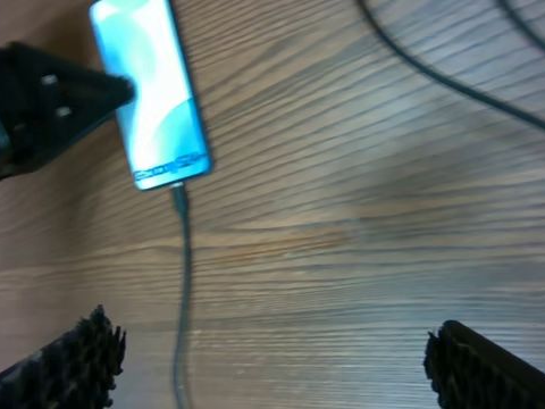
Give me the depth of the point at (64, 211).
0.358 m
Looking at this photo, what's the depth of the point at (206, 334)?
0.313 m
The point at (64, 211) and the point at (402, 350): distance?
0.322 m
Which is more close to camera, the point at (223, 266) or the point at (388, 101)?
the point at (388, 101)
